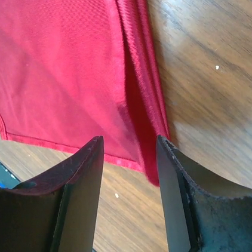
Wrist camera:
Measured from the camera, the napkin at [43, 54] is 189 mm away.
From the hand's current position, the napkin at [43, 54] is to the left.
